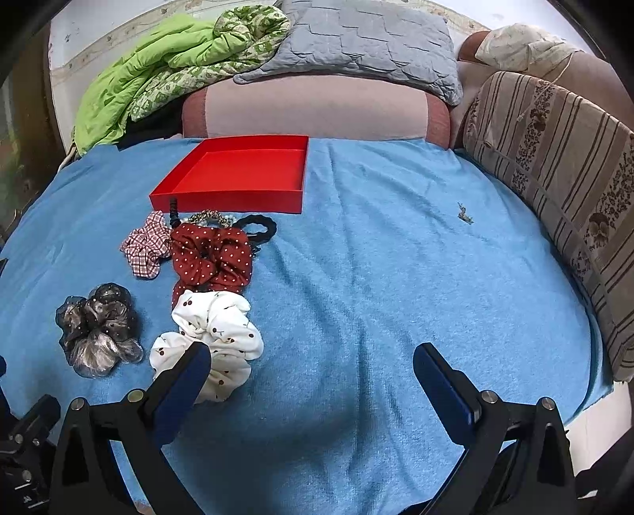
Input: I'd like the distance from the camera to the pink bolster at (313, 107). Measure in inches.
Output: 20.9
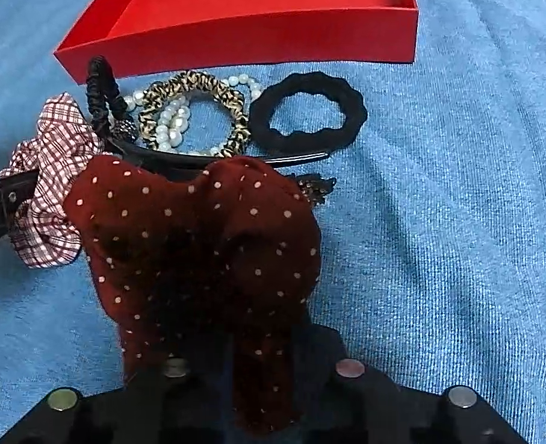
Input: I'd like the distance from the camera to the point at (256, 103). Measure in inches.
Output: 6.9
